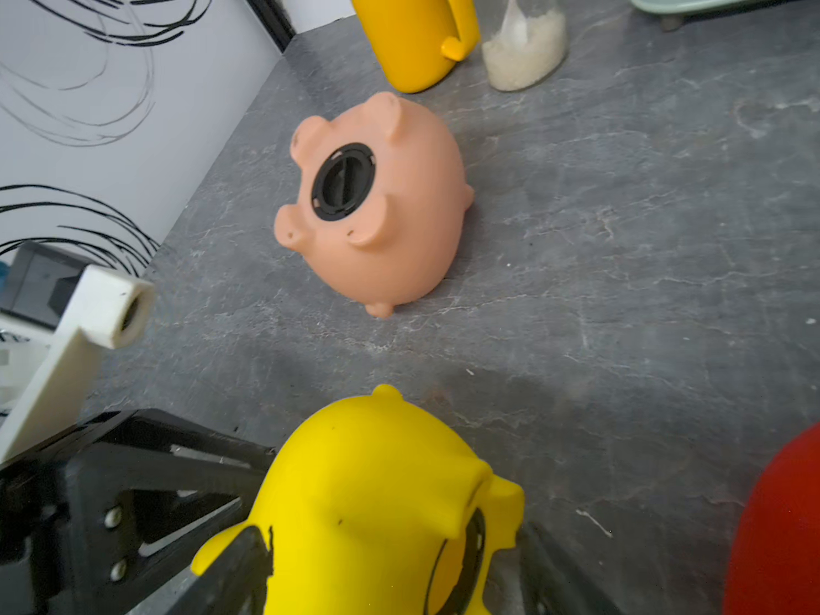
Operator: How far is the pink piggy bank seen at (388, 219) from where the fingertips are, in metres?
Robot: ~0.130 metres
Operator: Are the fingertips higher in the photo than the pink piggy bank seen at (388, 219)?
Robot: no
